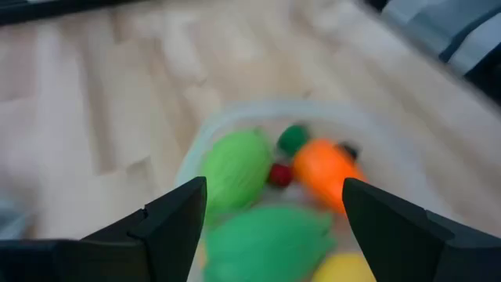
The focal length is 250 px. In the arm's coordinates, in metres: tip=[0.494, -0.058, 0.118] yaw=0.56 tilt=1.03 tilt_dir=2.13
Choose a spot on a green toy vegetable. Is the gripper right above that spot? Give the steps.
Green toy vegetable: pixel (268, 247)
Going straight down, the gripper lands at: (268, 238)
Error right in the image ~ 0.000 m
Error up in the image ~ -0.005 m
Image right, in the arm's axes = (cos(yaw), sin(yaw)) = (cos(0.56), sin(0.56)) = (0.847, 0.531)
Image up, in the arm's axes = (-sin(yaw), cos(yaw)) = (-0.531, 0.847)
Move = error right * image right + error up * image up = 0.000 * (0.847, 0.531) + (-0.005) * (-0.531, 0.847) = (0.003, -0.004) m
Goal = tip + move = (0.494, -0.058) + (0.003, -0.004) = (0.497, -0.062) m
Distance to move = sqrt(0.003**2 + (-0.004)**2) = 0.005 m
Lined up (within 0.02 m)? 0.005 < 0.02, so yes
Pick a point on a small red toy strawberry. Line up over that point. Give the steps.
Small red toy strawberry: pixel (280, 171)
Going straight down, the gripper lands at: (268, 238)
Error right in the image ~ 0.013 m
Error up in the image ~ 0.065 m
Image right, in the arm's axes = (cos(yaw), sin(yaw)) = (cos(0.56), sin(0.56)) = (0.847, 0.531)
Image up, in the arm's axes = (-sin(yaw), cos(yaw)) = (-0.531, 0.847)
Move = error right * image right + error up * image up = 0.013 * (0.847, 0.531) + 0.065 * (-0.531, 0.847) = (-0.024, 0.062) m
Goal = tip + move = (0.494, -0.058) + (-0.024, 0.062) = (0.470, 0.004) m
Distance to move = sqrt((-0.024)**2 + 0.062**2) = 0.066 m
Lined up before moving (within 0.02 m)? 0.066 >= 0.02, so no
